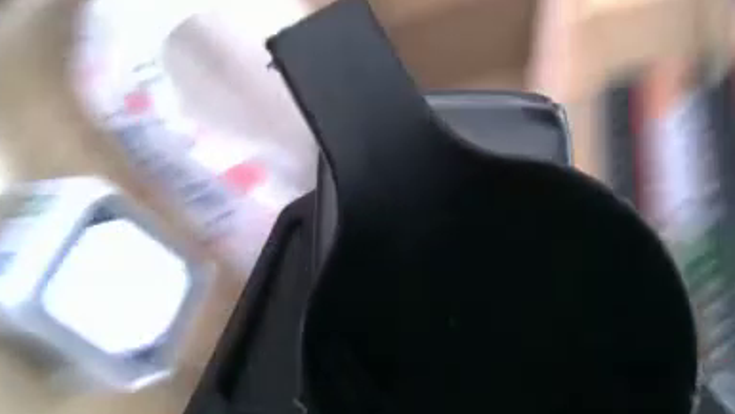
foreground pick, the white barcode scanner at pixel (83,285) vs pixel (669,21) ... the white barcode scanner at pixel (83,285)
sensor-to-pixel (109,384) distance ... 14.3 inches
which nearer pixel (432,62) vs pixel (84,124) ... pixel (84,124)
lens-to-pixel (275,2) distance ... 19.0 inches
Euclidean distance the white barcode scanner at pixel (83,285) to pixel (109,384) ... 2.5 inches
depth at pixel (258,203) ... 17.7 inches
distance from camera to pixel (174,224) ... 19.4 inches
